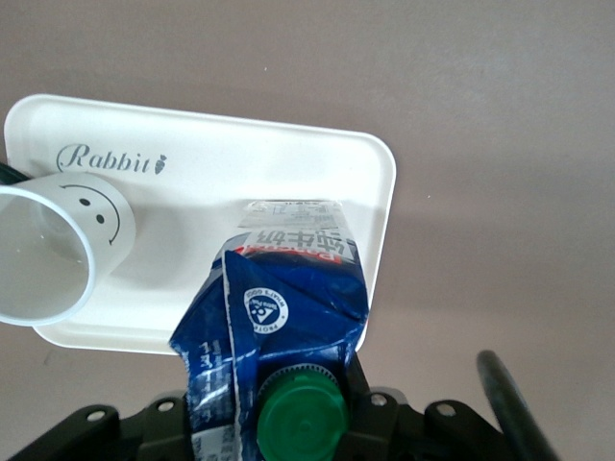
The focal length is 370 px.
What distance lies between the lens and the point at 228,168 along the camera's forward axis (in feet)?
0.998

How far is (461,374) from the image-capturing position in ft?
1.290

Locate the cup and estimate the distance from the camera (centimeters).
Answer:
(58,250), 30.5 centimeters

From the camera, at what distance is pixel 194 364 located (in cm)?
11.2

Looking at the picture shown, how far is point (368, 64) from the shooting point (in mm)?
292

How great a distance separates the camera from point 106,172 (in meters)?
0.298

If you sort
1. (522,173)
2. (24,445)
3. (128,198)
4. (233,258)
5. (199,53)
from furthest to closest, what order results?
1. (24,445)
2. (522,173)
3. (128,198)
4. (199,53)
5. (233,258)

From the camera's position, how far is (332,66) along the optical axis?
291mm

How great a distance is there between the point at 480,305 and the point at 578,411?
0.196 metres

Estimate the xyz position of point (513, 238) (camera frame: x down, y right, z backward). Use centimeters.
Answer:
(0.6, 19.2, -34.7)

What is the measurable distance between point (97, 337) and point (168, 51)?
0.261 m

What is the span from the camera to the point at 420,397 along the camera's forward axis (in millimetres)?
400

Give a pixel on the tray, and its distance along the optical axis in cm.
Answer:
[317, 163], 30.7 cm

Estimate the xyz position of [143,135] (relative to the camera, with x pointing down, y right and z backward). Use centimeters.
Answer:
(-7.6, -13.1, -29.2)

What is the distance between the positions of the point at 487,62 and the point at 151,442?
13.13 inches

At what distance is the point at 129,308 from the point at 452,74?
0.346m

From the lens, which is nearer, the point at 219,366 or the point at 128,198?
the point at 219,366

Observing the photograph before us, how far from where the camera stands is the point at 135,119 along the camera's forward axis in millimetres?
288

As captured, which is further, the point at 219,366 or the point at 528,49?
the point at 528,49
